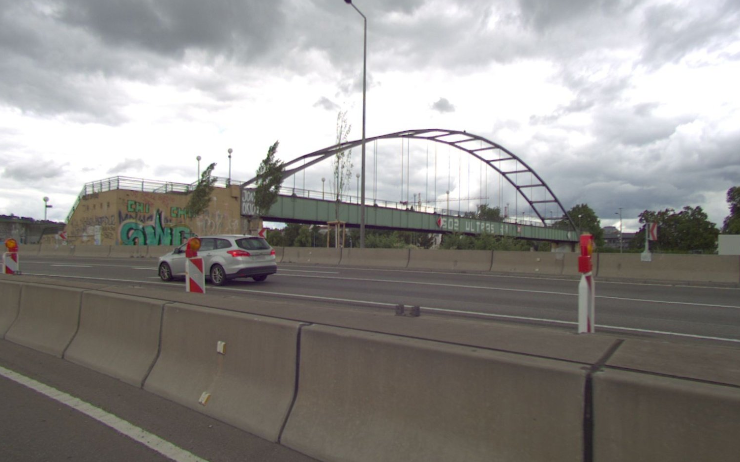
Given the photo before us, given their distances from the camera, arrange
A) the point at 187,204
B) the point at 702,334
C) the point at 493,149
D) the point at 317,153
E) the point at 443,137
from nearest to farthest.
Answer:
the point at 702,334, the point at 187,204, the point at 317,153, the point at 443,137, the point at 493,149

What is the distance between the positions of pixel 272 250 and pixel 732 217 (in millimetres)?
91116

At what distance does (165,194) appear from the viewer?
137ft

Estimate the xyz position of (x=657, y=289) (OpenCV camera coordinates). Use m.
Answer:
(7.25, 1.43, 12.70)

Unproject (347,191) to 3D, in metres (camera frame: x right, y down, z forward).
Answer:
(-1.15, -1.91, 24.58)

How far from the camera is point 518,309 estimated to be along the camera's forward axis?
30.8ft

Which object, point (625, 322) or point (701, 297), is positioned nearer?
point (625, 322)

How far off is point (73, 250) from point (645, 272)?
32739 millimetres

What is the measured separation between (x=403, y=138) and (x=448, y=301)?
2248 inches

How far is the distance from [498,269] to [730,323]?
9.51 metres

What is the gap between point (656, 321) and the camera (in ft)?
26.3

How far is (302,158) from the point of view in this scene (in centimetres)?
5292

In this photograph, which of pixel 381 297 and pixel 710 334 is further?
pixel 381 297

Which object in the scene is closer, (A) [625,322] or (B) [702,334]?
(B) [702,334]

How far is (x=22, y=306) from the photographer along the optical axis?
23.3ft

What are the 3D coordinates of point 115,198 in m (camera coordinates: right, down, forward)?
(-17.48, -2.18, 33.03)

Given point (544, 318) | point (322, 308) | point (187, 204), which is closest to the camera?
point (544, 318)

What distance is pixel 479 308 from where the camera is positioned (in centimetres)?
955

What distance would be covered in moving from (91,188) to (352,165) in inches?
926

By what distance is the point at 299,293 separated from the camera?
40.6 feet

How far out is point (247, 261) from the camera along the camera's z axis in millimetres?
13288

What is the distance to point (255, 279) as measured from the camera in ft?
42.9

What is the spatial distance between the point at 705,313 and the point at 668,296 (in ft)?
8.41
